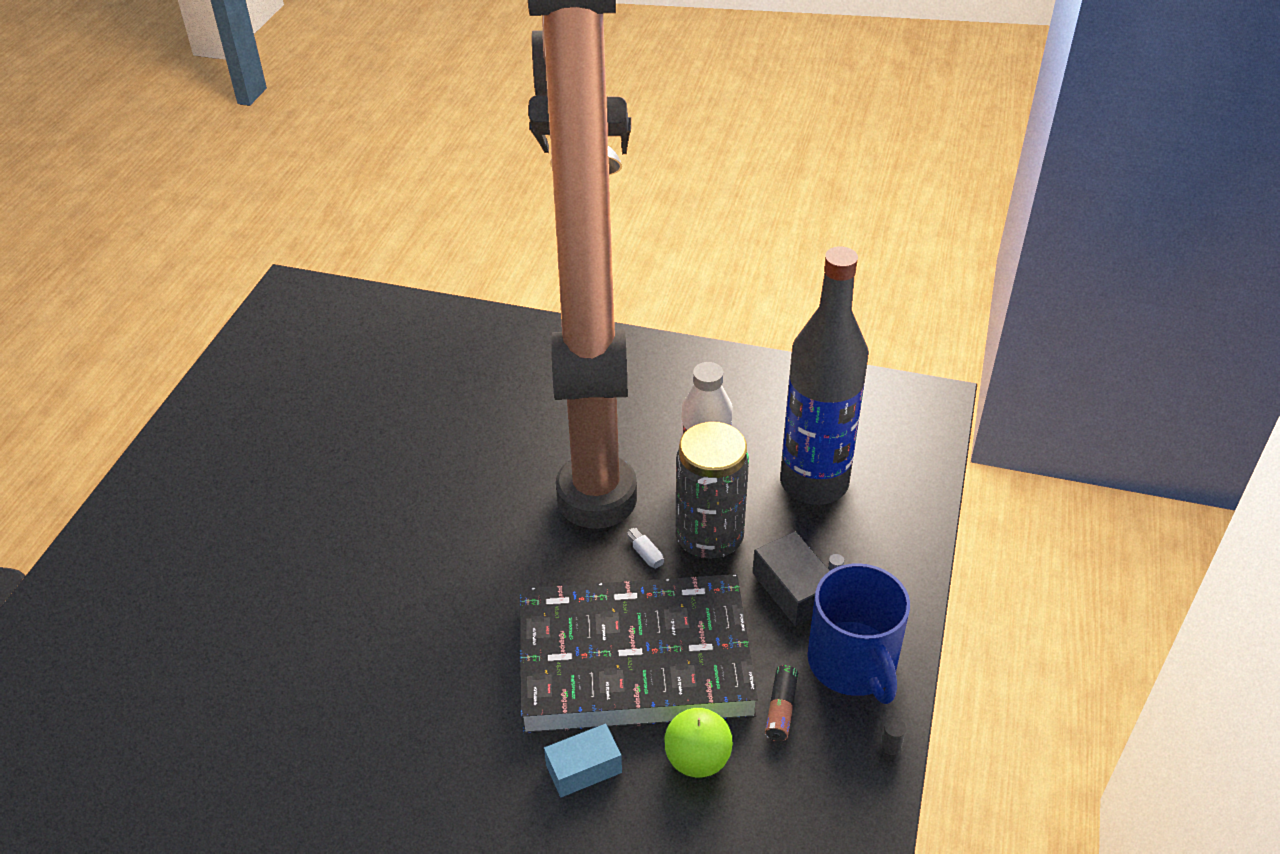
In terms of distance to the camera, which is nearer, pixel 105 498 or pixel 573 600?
pixel 573 600

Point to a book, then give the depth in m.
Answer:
(633, 653), 1.198 m

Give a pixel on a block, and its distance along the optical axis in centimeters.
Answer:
[790, 575], 125.0 centimeters

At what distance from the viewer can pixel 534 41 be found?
50.93 inches

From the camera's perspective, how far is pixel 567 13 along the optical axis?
1.037 meters

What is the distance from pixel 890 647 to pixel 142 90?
3.201m

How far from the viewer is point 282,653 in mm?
1238

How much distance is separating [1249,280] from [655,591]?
53.77 inches

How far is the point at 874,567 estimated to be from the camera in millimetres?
1190

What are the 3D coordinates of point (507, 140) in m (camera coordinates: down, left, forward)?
(-0.769, 0.356, 3.428)

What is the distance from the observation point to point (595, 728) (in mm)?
1140

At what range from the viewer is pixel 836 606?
1.230 metres

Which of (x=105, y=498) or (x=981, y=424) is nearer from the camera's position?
(x=105, y=498)

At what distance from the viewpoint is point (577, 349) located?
47.42 inches

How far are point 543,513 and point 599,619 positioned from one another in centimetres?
17.7

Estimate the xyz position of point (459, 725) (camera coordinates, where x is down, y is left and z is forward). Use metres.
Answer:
(0.275, 0.166, 1.178)

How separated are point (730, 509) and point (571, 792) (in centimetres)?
31.5

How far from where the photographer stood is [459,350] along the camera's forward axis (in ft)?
5.105

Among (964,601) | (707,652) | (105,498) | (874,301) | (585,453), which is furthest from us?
(874,301)
